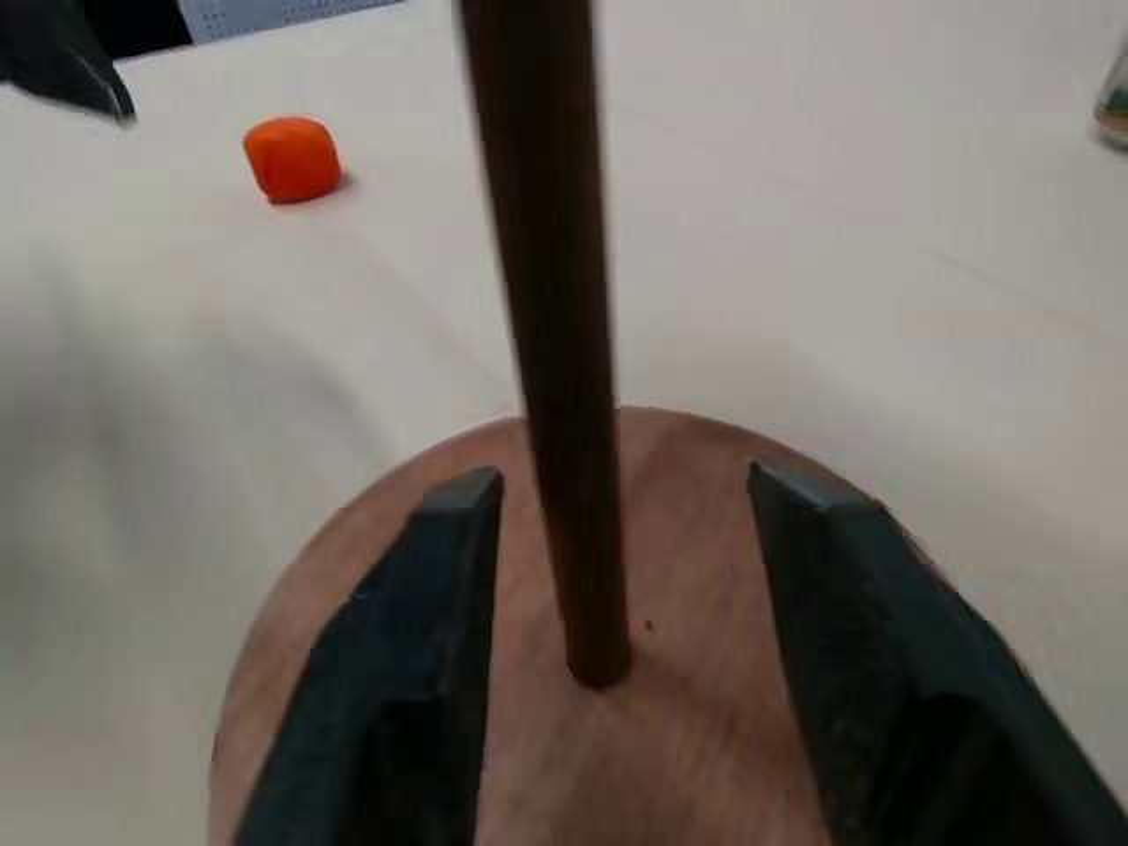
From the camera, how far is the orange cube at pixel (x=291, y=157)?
0.321 metres

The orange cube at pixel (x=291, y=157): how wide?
0.041 metres

